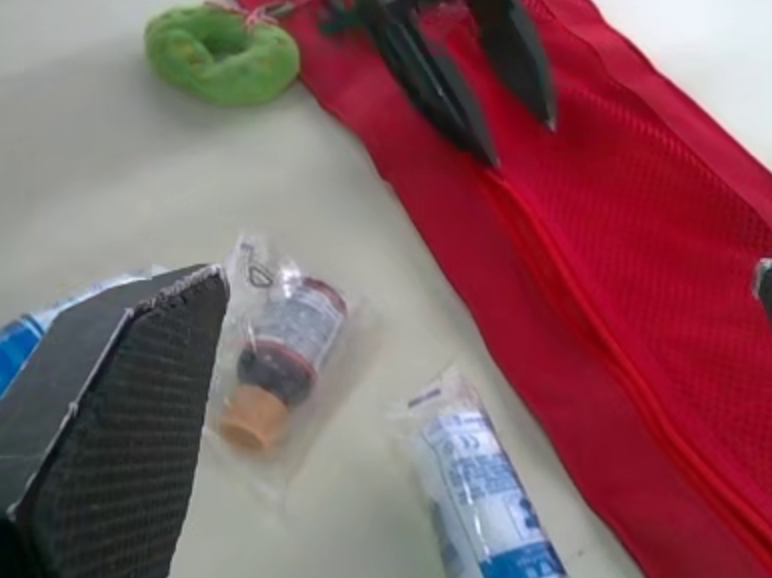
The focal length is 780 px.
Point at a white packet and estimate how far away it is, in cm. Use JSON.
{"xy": [509, 573], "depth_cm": 24.1}
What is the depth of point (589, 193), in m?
0.358
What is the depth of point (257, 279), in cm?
31.3
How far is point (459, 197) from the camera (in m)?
0.349
